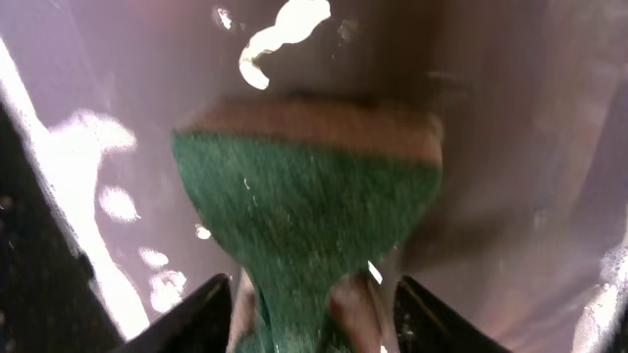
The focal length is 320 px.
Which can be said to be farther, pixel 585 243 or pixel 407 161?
pixel 585 243

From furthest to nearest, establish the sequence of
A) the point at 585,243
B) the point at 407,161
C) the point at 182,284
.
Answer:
the point at 182,284 → the point at 585,243 → the point at 407,161

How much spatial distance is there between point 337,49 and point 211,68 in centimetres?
3.1

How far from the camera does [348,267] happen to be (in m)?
0.08

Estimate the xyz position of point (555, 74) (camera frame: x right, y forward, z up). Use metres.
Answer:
(0.053, 0.068, 0.022)

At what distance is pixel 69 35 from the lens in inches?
3.10

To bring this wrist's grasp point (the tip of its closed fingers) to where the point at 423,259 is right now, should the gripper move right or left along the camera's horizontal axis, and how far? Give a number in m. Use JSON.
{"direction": "right", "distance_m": 0.034}

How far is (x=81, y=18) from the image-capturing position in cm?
7.6

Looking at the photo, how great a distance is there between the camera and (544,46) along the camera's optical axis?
6.6cm

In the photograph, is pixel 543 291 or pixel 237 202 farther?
pixel 543 291

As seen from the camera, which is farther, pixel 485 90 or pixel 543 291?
pixel 543 291

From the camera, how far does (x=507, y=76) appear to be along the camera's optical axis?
0.07 metres

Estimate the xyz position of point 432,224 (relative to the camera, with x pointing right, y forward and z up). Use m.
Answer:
(0.034, 0.090, -0.014)

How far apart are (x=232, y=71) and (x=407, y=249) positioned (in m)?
0.07

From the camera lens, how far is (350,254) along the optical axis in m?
0.07

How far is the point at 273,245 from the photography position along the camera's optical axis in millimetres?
75

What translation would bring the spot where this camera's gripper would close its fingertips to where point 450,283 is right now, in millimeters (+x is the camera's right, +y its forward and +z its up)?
(44, 4, 1)

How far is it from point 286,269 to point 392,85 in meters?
0.05

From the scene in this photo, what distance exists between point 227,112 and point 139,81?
0.03 m

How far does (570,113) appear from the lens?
0.07m

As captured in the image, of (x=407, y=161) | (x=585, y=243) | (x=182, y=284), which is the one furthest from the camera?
(x=182, y=284)

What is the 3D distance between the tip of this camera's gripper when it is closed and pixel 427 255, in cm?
3.7

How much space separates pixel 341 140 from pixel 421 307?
42mm

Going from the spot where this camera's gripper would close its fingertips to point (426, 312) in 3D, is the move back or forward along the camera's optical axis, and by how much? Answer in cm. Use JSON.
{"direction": "back", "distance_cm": 2.5}

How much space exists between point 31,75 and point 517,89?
122 mm

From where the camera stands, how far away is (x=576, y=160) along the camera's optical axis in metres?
0.08

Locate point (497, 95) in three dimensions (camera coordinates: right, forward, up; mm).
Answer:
(42, 72, 18)
